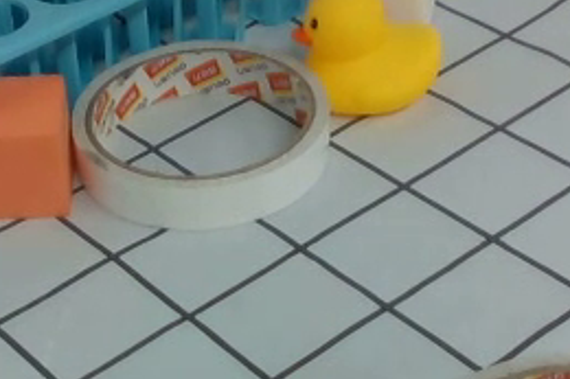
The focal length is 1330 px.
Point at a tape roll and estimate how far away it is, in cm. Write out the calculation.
Pixel: (237, 196)
Endpoints: (73, 135), (327, 135)
Size in pixels = 327 - 73 = 254 px
Real size ~ 8.8 cm
Distance from the camera = focal length * real size / size in pixels = 1330 * 8.8 / 254 = 46.1 cm
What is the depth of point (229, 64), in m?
0.50
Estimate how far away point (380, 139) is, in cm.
48.1
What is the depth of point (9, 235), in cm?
45.6
